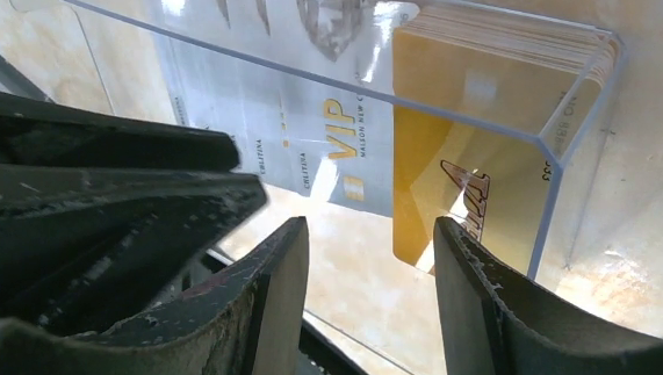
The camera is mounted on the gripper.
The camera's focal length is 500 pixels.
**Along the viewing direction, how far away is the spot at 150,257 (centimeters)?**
The depth is 15.1 centimeters.

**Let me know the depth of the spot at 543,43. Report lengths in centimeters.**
I'd estimate 11.8 centimeters.

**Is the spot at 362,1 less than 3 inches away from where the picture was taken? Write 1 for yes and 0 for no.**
0

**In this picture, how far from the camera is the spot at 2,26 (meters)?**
Roughly 0.376 meters.

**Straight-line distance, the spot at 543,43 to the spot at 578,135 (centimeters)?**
About 2.4 centimeters, straight-line.

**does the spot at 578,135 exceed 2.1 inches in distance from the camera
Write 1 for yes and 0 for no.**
1

